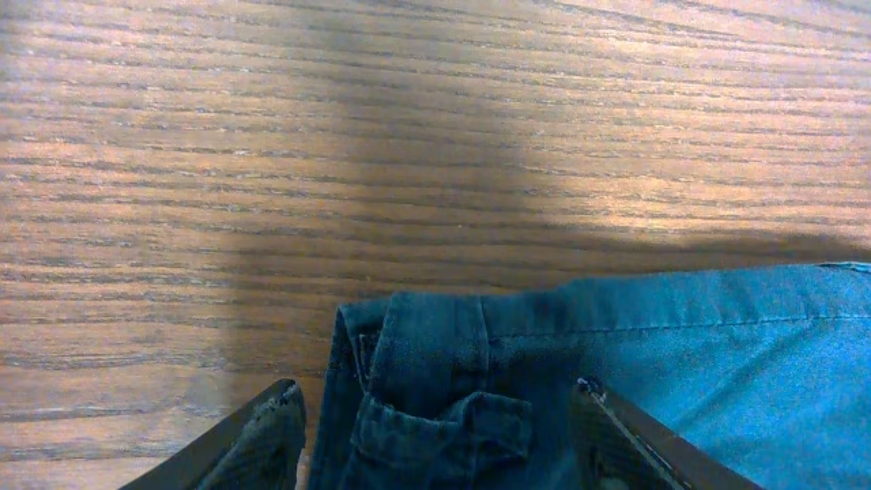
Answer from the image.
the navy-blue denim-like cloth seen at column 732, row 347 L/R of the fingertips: Right.
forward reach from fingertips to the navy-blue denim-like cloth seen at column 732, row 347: 2.8 centimetres.
